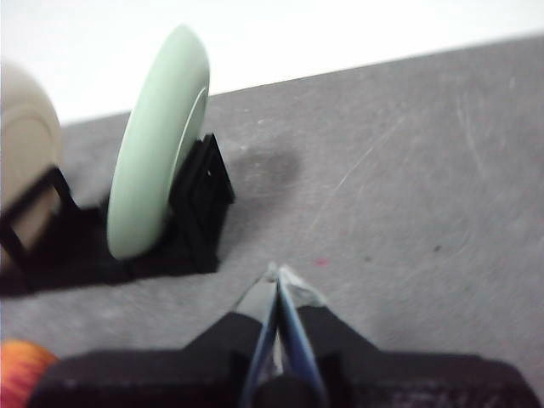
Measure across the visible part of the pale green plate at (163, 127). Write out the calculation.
Physical size ≈ 18.2 cm
Edges: (115, 257), (196, 38)
Apparent size = √((196 − 115)² + (257 − 38)²) = 233 px
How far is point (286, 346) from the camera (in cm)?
9.3
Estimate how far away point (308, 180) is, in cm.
41.9
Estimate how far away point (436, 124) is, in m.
0.458
